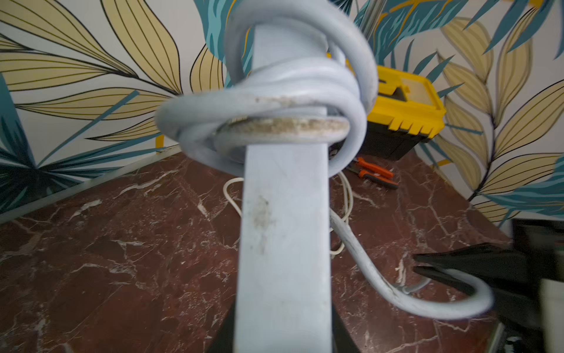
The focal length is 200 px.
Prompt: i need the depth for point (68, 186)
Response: 41.8 cm.

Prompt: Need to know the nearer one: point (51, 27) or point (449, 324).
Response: Point (51, 27).

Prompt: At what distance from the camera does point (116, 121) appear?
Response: 39.2 cm.

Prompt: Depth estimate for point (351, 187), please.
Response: 53.7 cm.

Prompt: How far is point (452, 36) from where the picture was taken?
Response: 50.8 cm.

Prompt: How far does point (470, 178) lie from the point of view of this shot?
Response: 59.9 cm.

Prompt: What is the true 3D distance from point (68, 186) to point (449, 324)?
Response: 84.1 cm.

